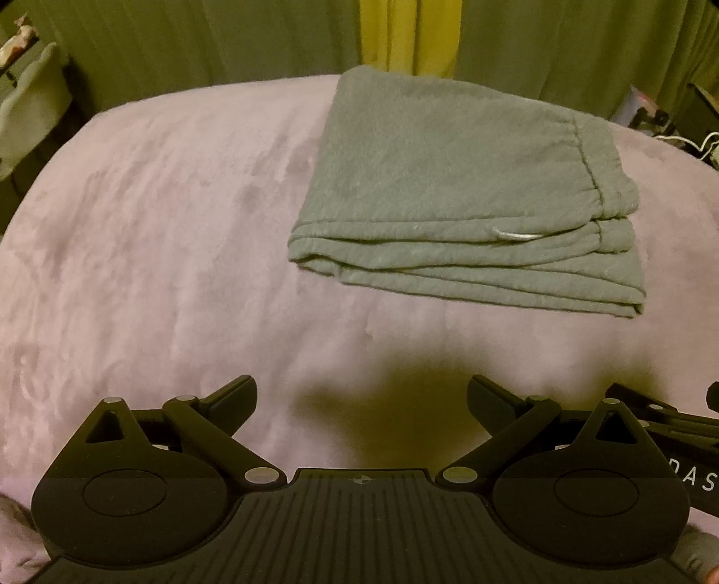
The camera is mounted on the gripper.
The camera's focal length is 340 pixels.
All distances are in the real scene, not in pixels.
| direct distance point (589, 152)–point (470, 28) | 91.6 cm |
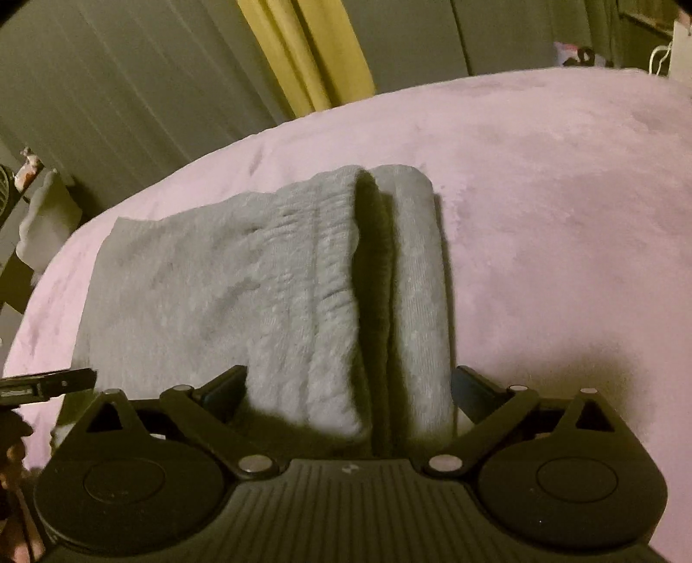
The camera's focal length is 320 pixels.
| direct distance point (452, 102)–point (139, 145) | 144.6 cm |
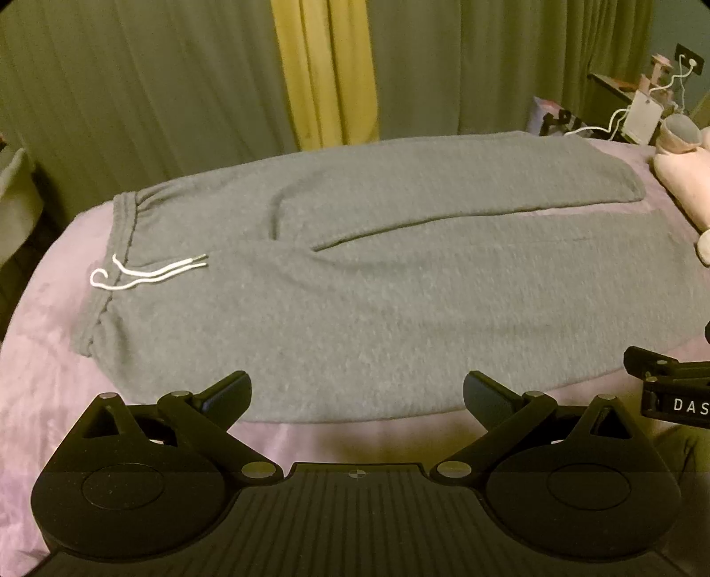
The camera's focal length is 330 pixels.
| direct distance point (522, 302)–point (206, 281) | 38.7 cm |
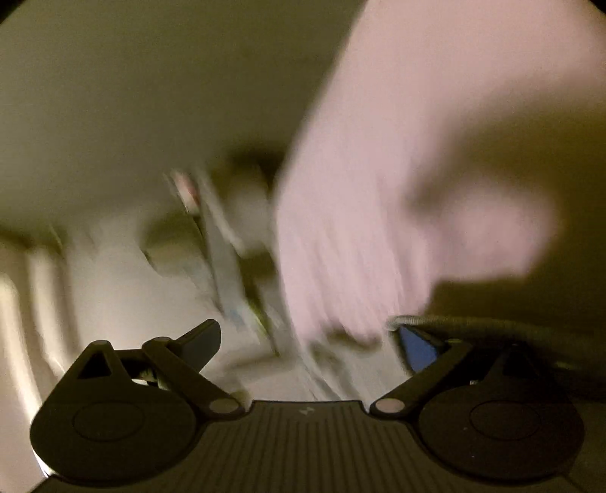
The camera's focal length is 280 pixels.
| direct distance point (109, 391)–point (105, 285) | 179.1 cm |
